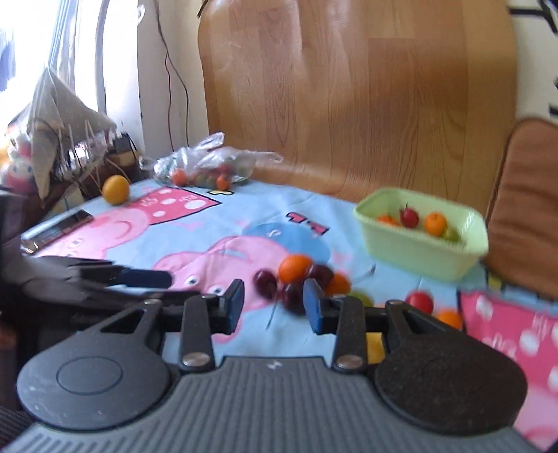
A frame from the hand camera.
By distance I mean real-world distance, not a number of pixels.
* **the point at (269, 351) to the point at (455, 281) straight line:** 0.223 metres.
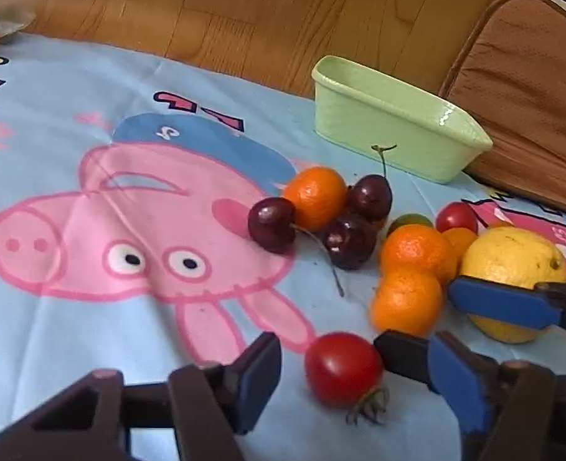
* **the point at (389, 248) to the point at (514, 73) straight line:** 0.432 metres.
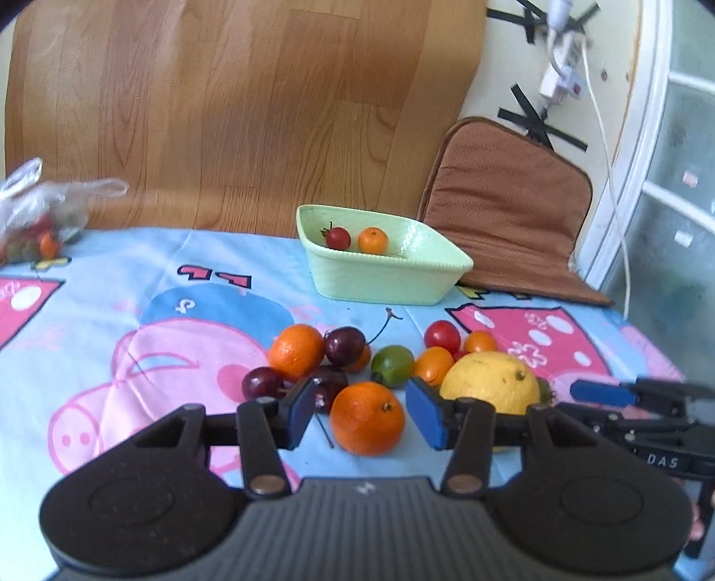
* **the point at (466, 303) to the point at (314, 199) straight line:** 0.270 metres.
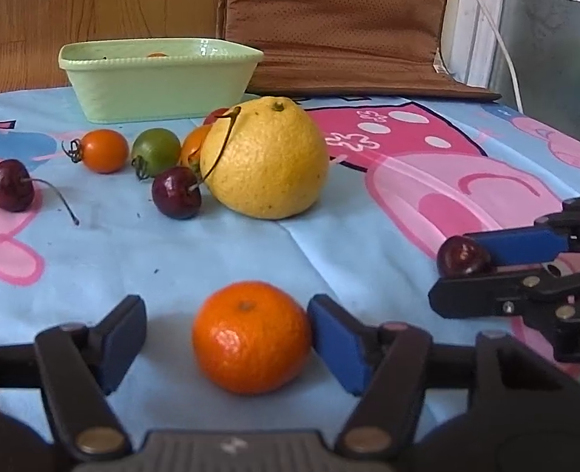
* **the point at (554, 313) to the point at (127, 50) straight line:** 0.465 metres.
